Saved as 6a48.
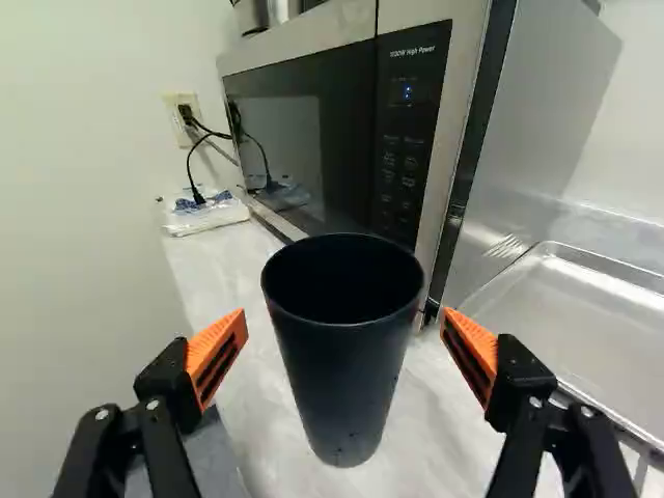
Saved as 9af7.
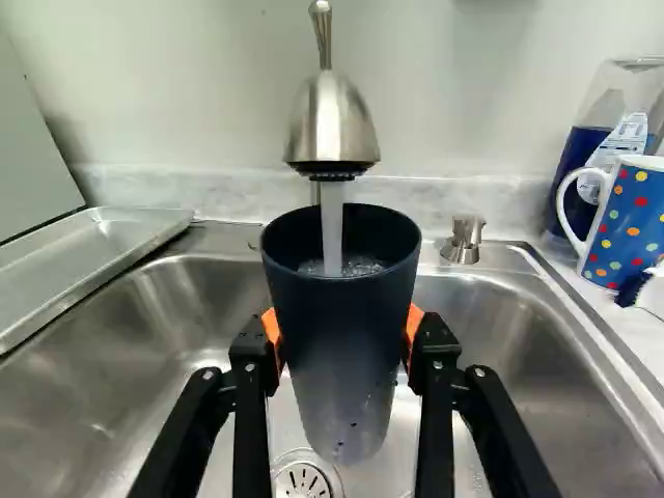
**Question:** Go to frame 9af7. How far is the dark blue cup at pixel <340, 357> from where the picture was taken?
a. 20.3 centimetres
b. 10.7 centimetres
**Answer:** b

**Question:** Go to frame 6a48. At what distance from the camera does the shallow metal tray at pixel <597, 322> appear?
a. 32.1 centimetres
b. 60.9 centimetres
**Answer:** a

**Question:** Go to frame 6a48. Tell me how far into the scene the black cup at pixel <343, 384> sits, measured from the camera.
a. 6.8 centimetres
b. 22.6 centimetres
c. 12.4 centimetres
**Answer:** c

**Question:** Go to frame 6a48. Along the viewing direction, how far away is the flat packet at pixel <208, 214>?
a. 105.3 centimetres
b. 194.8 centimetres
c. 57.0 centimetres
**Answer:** c

